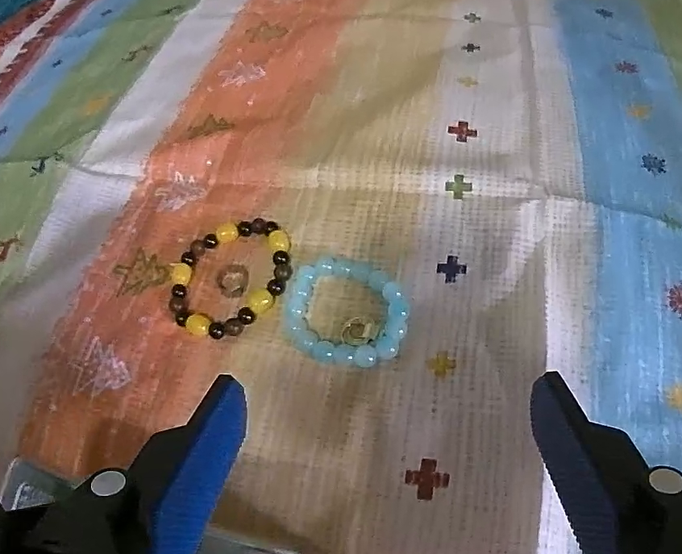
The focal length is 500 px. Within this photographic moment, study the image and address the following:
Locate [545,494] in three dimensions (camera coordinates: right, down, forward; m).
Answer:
(0.087, 0.097, 0.189)

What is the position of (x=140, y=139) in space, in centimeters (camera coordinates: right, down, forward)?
(-16.3, -10.8, 36.5)

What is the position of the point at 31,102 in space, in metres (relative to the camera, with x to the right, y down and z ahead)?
(-0.340, -0.183, 0.437)

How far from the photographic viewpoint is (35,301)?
29.0cm

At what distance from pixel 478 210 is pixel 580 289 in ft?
0.250

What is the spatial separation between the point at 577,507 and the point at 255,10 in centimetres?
50.7

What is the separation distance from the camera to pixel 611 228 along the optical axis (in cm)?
26.2

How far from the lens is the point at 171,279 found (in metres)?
0.293

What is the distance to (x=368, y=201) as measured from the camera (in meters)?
0.302

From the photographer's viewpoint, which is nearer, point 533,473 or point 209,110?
point 533,473

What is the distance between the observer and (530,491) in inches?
7.59

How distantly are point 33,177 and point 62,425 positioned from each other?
0.228m

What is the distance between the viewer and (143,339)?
0.272 meters

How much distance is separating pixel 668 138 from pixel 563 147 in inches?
3.81

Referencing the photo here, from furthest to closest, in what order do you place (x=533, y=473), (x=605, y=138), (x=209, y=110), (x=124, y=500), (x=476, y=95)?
(x=209, y=110) > (x=476, y=95) > (x=605, y=138) > (x=533, y=473) > (x=124, y=500)

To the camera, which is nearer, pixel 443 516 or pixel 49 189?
pixel 443 516

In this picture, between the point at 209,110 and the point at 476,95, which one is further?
the point at 209,110

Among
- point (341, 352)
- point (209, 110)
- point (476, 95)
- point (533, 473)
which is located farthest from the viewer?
point (209, 110)

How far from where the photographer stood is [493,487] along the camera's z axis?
0.200 metres

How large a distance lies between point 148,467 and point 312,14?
455 mm

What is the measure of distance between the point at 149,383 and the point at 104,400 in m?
0.030

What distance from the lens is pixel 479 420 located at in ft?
0.723

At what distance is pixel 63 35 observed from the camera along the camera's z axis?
0.522 meters
